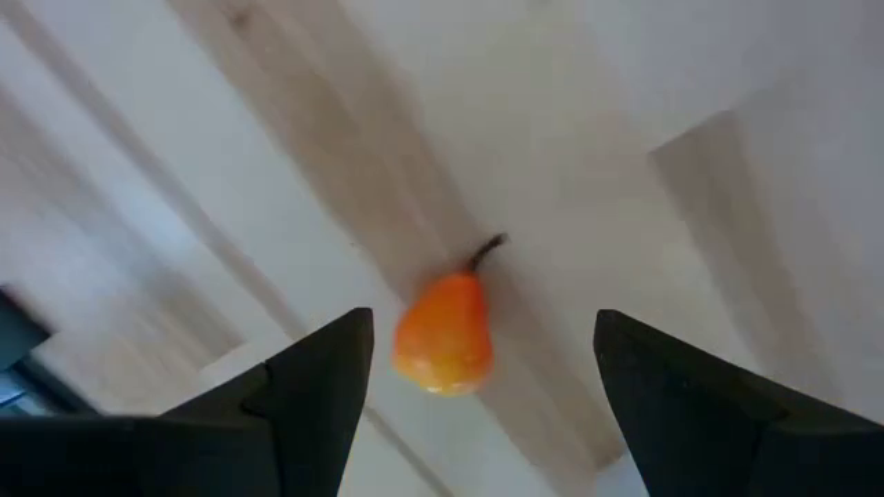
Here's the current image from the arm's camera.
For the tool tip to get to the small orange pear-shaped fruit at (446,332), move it 10 mm to the left, 11 mm down and 16 mm forward.
